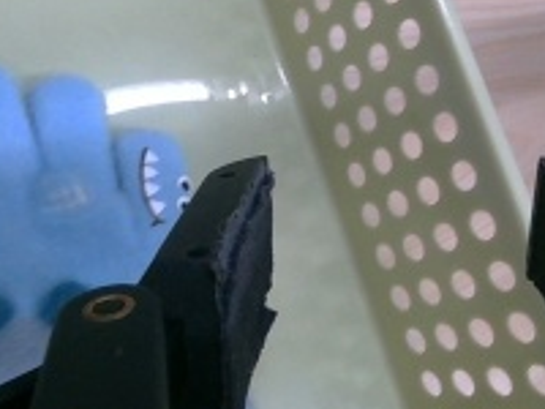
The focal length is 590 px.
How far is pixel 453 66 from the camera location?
0.526ft

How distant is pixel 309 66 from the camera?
21.7 centimetres

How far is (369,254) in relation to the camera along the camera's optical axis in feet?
0.696

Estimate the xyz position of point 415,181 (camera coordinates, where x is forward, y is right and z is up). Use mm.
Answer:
(184, 46, 7)

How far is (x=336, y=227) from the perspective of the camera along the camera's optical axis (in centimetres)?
22.4

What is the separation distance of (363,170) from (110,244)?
86 mm

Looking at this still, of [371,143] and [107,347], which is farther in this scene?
[371,143]

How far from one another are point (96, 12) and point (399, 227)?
126mm

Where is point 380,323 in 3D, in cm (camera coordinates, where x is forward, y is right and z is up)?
(21.6, 4.0, -4.3)

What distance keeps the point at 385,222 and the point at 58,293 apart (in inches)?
4.03

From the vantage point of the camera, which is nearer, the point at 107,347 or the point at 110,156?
the point at 107,347

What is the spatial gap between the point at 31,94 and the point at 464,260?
0.136 meters

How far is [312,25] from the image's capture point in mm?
210

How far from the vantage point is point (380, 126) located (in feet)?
0.629

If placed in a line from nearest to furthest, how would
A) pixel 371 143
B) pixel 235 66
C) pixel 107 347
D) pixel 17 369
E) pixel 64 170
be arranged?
pixel 107 347 → pixel 17 369 → pixel 64 170 → pixel 371 143 → pixel 235 66

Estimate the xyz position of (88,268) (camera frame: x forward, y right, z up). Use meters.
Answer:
(0.163, -0.047, -0.016)

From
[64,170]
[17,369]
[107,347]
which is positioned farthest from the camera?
[64,170]

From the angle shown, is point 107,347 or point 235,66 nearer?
point 107,347

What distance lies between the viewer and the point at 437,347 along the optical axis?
193 mm

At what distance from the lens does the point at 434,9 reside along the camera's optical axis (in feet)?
0.528

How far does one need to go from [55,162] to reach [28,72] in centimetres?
4.0

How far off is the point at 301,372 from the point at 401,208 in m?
0.066

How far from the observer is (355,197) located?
0.212 meters
